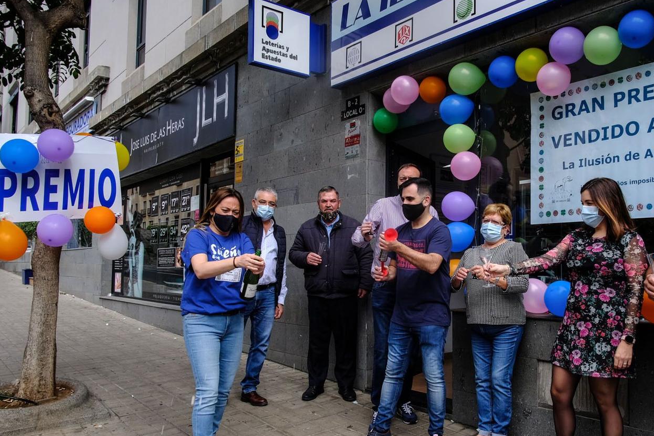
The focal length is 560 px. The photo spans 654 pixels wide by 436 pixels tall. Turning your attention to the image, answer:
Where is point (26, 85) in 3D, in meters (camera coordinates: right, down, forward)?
(-2.72, -1.20, 5.57)

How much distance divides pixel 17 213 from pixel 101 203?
627 millimetres

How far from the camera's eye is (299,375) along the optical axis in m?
6.47

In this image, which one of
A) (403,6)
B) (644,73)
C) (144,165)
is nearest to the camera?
(644,73)

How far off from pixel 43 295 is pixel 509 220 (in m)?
4.10

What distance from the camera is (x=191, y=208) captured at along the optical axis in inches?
403

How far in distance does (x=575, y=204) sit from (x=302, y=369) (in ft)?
12.7

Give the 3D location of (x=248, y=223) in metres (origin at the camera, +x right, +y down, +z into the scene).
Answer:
(-0.72, 0.06, 5.39)

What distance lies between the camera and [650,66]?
3.74m

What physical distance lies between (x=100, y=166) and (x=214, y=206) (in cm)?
191

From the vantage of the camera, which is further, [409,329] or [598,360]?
[409,329]

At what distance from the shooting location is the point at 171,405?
215 inches

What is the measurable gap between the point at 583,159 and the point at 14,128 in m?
28.4

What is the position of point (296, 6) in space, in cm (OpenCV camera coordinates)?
(-35, -263, 712)

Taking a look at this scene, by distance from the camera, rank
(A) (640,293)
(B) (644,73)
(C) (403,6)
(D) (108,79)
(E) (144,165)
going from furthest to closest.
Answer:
(D) (108,79) > (E) (144,165) > (C) (403,6) > (B) (644,73) > (A) (640,293)

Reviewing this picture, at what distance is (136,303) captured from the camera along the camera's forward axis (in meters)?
11.5

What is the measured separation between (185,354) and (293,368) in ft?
5.91

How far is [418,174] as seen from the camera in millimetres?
4369

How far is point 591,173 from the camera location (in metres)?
4.01

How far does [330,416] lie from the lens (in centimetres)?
494

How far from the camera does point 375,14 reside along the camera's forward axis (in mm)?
5674

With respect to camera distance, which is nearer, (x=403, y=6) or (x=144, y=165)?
(x=403, y=6)

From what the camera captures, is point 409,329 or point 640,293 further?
point 409,329
